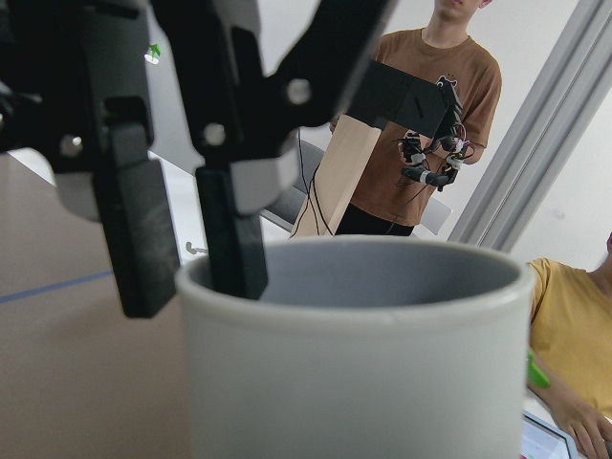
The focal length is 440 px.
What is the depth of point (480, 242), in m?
0.46
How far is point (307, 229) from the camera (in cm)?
123.3
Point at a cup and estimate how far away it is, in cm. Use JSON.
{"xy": [379, 348], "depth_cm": 9.3}
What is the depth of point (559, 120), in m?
0.42
